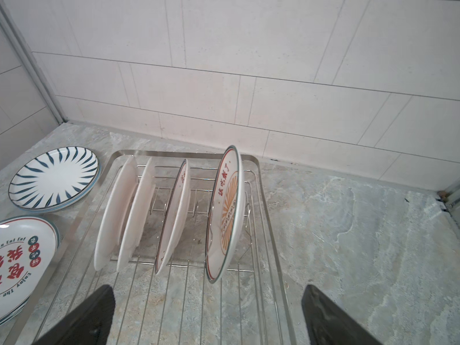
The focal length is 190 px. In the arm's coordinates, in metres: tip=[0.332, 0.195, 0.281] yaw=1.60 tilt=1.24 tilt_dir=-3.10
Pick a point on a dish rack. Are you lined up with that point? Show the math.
Dish rack: pixel (171, 308)
Spot straight below the gripper: below the image
Gap right in the image ≈ -0.057 m
Gap up in the image ≈ 0.061 m
Image right, in the arm's axes = (cos(yaw), sin(yaw)) = (cos(1.60), sin(1.60)) = (-0.029, 1.000)
Image up, in the arm's axes = (-sin(yaw), cos(yaw)) = (-1.000, -0.029)
Move = gap right * image right + gap up * image up = -0.057 * (-0.029, 1.000) + 0.061 * (-1.000, -0.029) = (-0.059, -0.059) m
Goal = tip + move = (0.332, 0.195) + (-0.059, -0.059) = (0.273, 0.136) m
Length of the move = sqrt((-0.059)^2 + (-0.059)^2) = 0.083 m
Lined up (within 0.02 m)? 0.083 >= 0.02, so no
